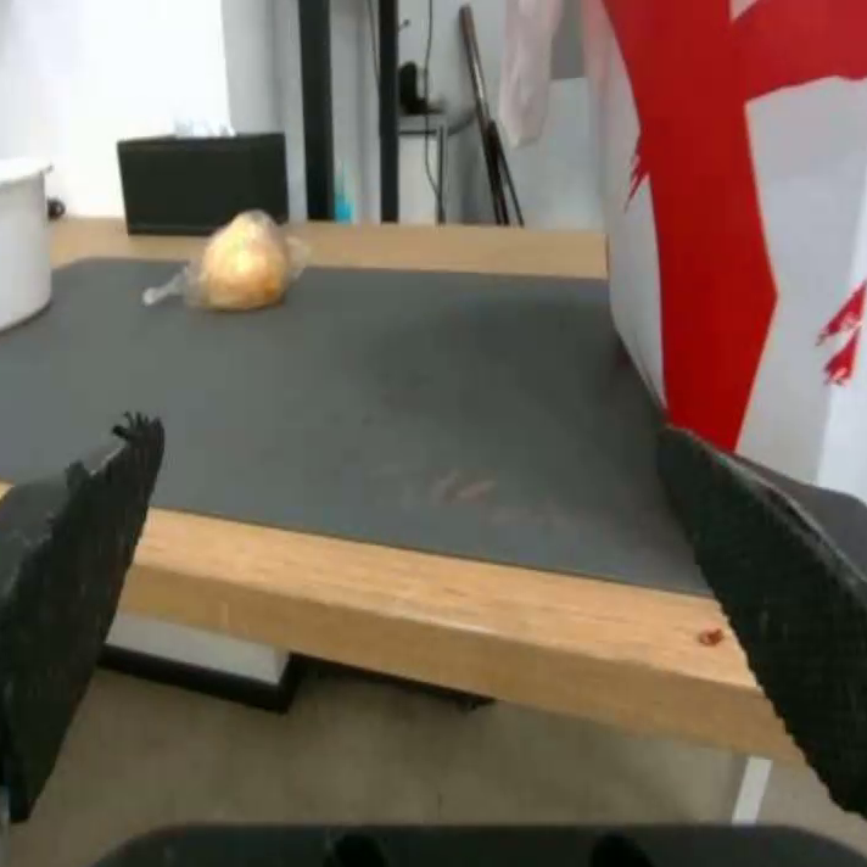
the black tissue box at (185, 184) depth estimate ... 31.7 in
